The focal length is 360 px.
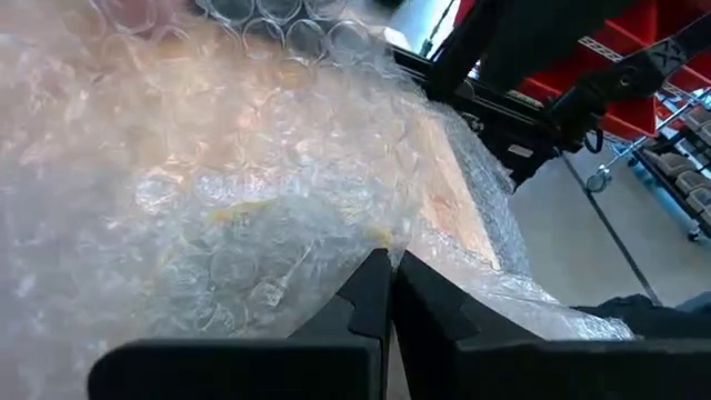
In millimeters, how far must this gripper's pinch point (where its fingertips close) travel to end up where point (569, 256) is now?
1948

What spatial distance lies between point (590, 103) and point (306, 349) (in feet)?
1.685

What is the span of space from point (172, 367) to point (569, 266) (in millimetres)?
1973

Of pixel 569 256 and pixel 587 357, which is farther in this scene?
pixel 569 256

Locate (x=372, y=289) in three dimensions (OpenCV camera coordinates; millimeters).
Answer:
(3, 18, 77)

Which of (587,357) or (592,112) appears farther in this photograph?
(592,112)

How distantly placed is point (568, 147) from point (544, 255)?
1378 mm

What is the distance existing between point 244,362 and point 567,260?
198.7 centimetres

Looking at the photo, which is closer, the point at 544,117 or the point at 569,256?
the point at 544,117

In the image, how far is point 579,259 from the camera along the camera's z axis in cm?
177.0

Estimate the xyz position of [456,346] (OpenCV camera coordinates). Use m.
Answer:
(0.015, 0.022, 0.056)

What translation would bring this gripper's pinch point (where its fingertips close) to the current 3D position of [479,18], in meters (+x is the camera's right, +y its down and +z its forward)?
(0.100, -0.189, 0.218)

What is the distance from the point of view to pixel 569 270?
1.681 meters

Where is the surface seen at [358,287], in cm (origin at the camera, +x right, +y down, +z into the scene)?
(0.0, 1.8, 7.8)

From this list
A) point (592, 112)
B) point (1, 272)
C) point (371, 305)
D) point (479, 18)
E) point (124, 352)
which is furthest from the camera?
point (592, 112)

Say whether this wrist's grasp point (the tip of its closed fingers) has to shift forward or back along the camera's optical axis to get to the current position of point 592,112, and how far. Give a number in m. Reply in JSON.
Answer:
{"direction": "forward", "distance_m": 0.331}

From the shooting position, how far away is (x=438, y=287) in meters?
0.078

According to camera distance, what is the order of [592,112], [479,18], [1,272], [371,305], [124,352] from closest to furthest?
[124,352], [371,305], [1,272], [479,18], [592,112]

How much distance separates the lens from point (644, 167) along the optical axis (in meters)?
2.702

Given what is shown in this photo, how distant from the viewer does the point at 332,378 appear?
35 mm

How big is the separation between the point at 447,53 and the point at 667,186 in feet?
10.268

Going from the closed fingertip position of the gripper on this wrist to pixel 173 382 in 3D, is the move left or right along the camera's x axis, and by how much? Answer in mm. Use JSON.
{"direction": "left", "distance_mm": 28}

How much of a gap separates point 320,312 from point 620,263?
2.346 metres

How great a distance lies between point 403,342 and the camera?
3.39 inches

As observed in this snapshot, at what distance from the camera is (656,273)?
6.561ft

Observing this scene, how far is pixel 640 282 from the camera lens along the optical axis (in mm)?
1887

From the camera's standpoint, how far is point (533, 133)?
17.56 inches
